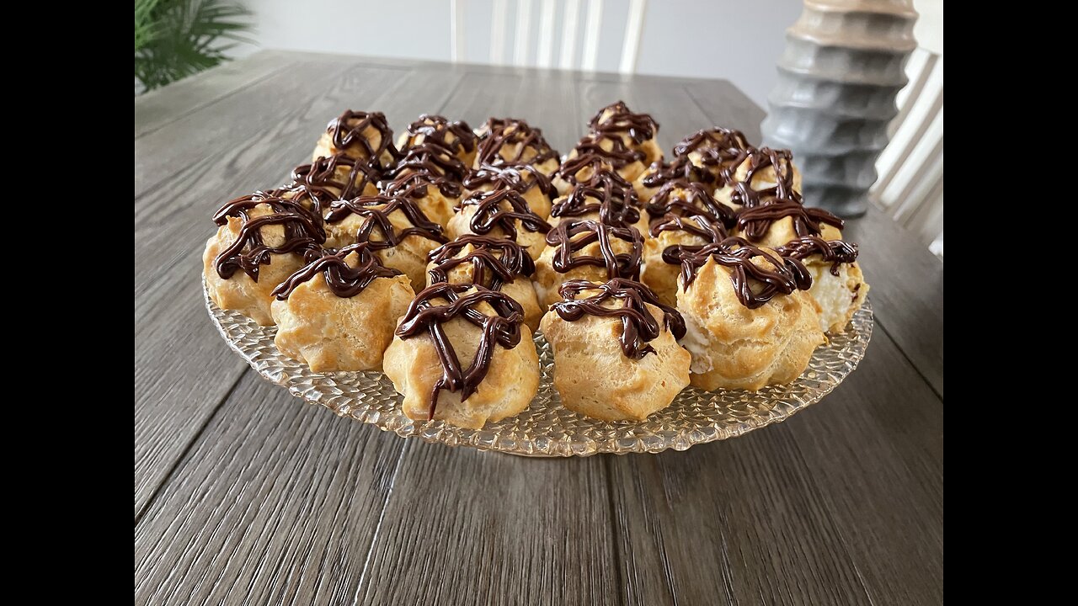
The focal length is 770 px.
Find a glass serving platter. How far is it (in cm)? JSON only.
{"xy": [547, 403], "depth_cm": 34.9}
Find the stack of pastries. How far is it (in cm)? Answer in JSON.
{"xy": [538, 263], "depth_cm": 41.8}
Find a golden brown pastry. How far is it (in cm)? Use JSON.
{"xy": [462, 357], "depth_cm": 32.7}
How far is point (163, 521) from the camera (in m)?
0.339
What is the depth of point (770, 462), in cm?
39.4
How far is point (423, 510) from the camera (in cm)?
35.8
